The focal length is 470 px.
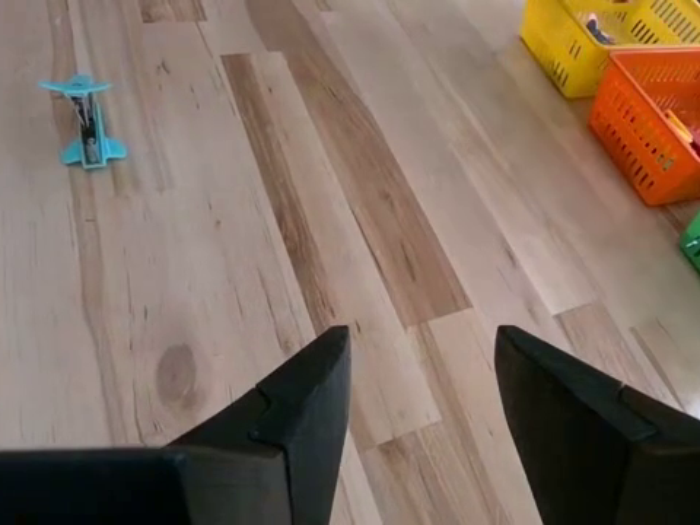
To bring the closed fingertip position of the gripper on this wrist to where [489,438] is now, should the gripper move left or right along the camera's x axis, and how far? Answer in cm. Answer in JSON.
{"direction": "right", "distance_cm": 4.8}

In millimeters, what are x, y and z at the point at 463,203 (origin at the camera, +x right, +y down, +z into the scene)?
(73, -38, 298)

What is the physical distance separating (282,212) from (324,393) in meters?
0.20

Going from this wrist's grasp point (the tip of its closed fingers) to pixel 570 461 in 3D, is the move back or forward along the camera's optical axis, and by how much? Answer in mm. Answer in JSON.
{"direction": "back", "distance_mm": 38}

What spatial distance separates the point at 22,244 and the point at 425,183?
221mm

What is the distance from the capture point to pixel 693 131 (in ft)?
1.23

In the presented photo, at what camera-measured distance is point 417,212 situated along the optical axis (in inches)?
11.37

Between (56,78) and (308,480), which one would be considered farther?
(56,78)

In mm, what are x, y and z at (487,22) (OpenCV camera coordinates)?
(126, -219, 419)

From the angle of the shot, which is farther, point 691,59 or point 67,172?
point 691,59

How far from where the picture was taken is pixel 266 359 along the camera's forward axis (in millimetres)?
227

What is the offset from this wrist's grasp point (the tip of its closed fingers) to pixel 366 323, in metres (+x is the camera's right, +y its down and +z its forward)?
(-0.010, 0.013, 0.136)

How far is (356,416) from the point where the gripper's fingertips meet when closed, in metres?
0.12

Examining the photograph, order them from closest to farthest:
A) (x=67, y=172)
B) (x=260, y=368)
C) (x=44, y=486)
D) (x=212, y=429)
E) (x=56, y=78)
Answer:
(x=44, y=486) → (x=212, y=429) → (x=260, y=368) → (x=67, y=172) → (x=56, y=78)

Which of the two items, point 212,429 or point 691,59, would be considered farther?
point 691,59

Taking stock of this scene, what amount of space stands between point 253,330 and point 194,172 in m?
0.10

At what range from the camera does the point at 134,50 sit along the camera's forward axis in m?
0.33

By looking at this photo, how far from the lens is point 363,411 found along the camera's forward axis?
0.22 m

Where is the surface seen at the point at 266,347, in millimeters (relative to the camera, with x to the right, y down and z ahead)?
(-40, 41, 230)

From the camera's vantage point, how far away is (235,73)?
0.33 m

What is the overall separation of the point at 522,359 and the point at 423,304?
16.9 cm

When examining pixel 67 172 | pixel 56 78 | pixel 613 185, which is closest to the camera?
pixel 67 172

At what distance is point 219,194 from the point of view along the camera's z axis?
0.27 metres

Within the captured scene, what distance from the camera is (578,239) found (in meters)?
0.30

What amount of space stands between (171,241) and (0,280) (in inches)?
2.96

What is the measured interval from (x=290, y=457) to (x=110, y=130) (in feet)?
0.92

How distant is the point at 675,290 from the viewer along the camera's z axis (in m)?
0.29
